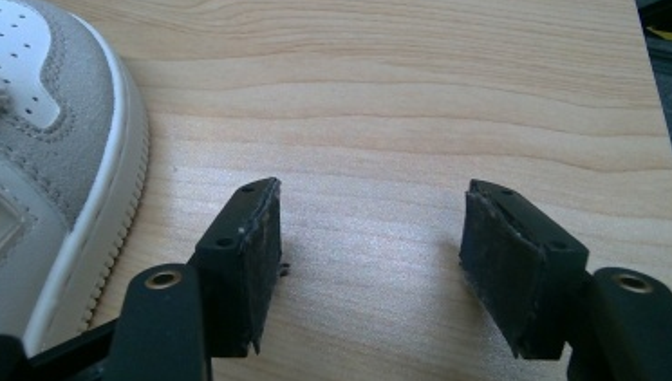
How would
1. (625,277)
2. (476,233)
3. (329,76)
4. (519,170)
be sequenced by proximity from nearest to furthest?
(625,277)
(476,233)
(519,170)
(329,76)

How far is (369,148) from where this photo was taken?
5.04 inches

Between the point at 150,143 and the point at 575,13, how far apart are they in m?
0.175

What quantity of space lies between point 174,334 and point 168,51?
0.427 feet

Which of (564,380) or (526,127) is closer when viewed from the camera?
(564,380)

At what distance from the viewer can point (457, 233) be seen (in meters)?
0.113

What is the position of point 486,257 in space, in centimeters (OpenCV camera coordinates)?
(3.2, 1.4, 8.2)

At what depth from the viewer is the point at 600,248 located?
0.111 metres

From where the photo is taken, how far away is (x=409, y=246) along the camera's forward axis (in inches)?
4.38

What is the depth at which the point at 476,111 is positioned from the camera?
0.136m

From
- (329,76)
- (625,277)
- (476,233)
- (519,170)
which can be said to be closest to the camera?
(625,277)

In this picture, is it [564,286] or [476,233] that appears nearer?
[564,286]

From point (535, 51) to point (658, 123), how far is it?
49mm

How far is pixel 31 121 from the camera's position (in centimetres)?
9.1

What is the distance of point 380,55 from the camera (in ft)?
0.493

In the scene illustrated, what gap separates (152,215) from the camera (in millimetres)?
116

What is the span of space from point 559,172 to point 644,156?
31mm

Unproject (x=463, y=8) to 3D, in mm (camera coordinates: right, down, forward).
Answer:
(53, -76, 164)

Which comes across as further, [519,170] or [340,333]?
[519,170]

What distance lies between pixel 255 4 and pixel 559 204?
139 mm

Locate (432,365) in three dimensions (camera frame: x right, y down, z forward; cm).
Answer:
(2.4, 4.3, 9.6)

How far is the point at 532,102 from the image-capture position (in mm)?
138

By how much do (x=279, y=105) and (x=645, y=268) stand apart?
0.122m
